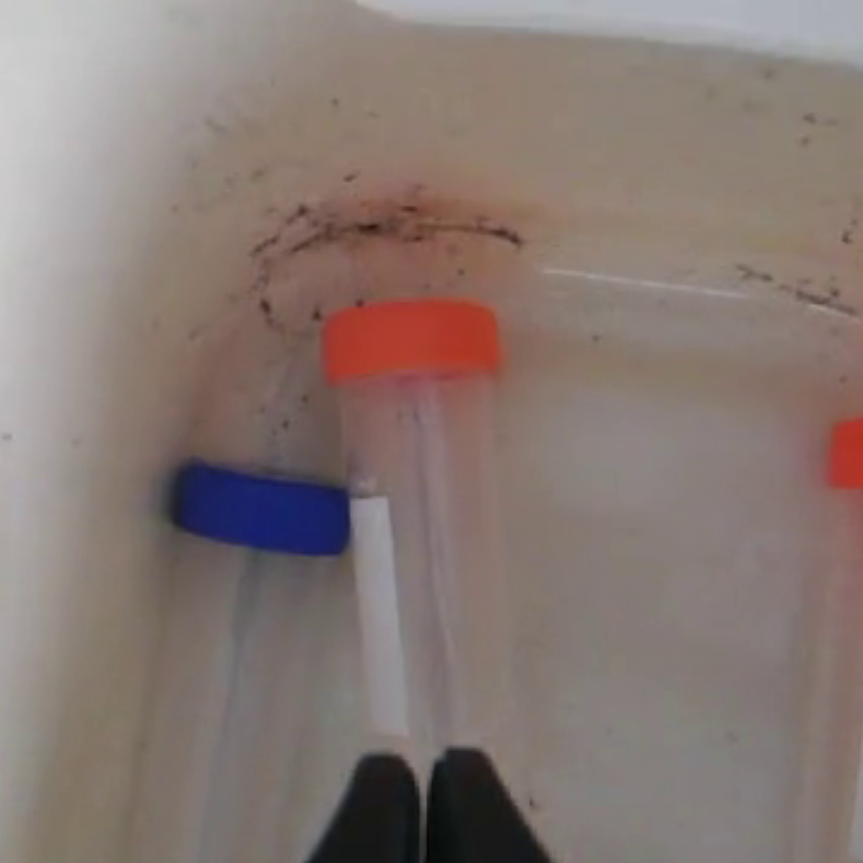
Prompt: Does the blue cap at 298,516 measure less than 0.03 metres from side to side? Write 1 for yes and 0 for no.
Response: 1

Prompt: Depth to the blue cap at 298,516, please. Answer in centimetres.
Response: 23.4 centimetres

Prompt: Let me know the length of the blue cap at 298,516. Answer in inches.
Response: 1.4 inches

